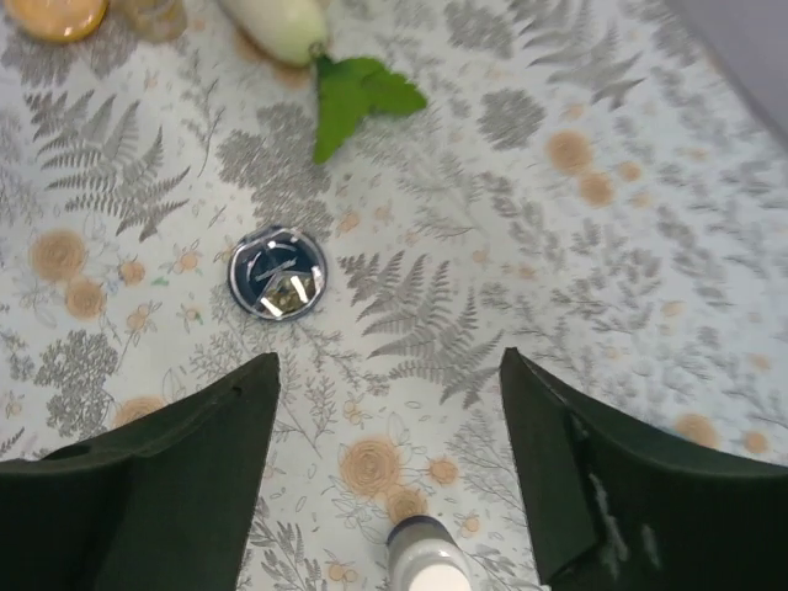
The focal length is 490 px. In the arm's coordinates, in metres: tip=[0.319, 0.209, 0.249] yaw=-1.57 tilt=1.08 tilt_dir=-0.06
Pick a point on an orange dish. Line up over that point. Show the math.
Orange dish: at (58, 21)
Spot straight below the gripper: (363, 385)
Error right in the image ≈ -0.249 m
Error up in the image ≈ 0.286 m
Image right, in the arm's axes = (cos(yaw), sin(yaw)) = (cos(-1.57), sin(-1.57)) = (0.001, -1.000)
Image up, in the arm's axes = (-sin(yaw), cos(yaw)) = (1.000, 0.001)
Move = error right × image right + error up × image up = -0.249 × (0.001, -1.000) + 0.286 × (1.000, 0.001) = (0.286, 0.249) m
New position = tip + move = (0.319, 0.209) + (0.286, 0.249) = (0.605, 0.458) m
Length of the move = √(0.286² + 0.249²) = 0.379 m
Lined up already (within 0.02 m)? 0.379 ≥ 0.02, so no
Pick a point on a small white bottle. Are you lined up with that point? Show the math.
Small white bottle: at (425, 557)
Spot straight below the gripper: (363, 385)
Error right in the image ≈ 0.036 m
Error up in the image ≈ -0.104 m
Image right, in the arm's axes = (cos(yaw), sin(yaw)) = (cos(-1.57), sin(-1.57)) = (0.001, -1.000)
Image up, in the arm's axes = (-sin(yaw), cos(yaw)) = (1.000, 0.001)
Move = error right × image right + error up × image up = 0.036 × (0.001, -1.000) + (-0.104) × (1.000, 0.001) = (-0.104, -0.036) m
New position = tip + move = (0.319, 0.209) + (-0.104, -0.036) = (0.215, 0.173) m
Length of the move = √((-0.104)² + (-0.036)²) = 0.110 m
Lined up (within 0.02 m)? 0.110 ≥ 0.02, so no
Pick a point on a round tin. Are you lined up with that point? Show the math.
Round tin: at (277, 267)
Spot straight below the gripper: (363, 385)
Error right in the image ≈ -0.066 m
Error up in the image ≈ 0.086 m
Image right, in the arm's axes = (cos(yaw), sin(yaw)) = (cos(-1.57), sin(-1.57)) = (0.001, -1.000)
Image up, in the arm's axes = (-sin(yaw), cos(yaw)) = (1.000, 0.001)
Move = error right × image right + error up × image up = -0.066 × (0.001, -1.000) + 0.086 × (1.000, 0.001) = (0.086, 0.066) m
New position = tip + move = (0.319, 0.209) + (0.086, 0.066) = (0.405, 0.275) m
Length of the move = √(0.086² + 0.066²) = 0.108 m
Lined up (within 0.02 m)? 0.108 ≥ 0.02, so no
